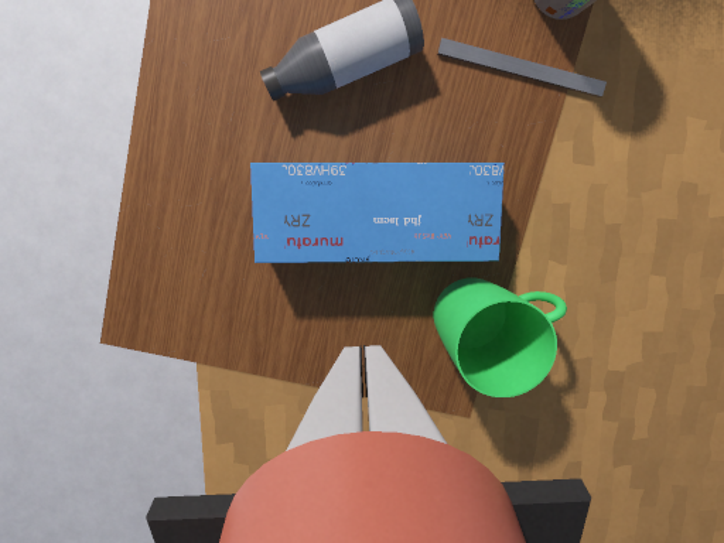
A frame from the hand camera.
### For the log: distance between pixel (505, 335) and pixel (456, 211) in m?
0.169

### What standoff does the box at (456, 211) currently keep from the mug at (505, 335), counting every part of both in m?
0.027

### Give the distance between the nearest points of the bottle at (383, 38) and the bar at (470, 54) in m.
0.022

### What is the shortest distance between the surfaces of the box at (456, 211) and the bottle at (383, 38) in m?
0.061

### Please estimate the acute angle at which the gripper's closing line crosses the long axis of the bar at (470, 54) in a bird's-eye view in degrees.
15

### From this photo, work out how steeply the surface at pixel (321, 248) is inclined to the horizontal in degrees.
0

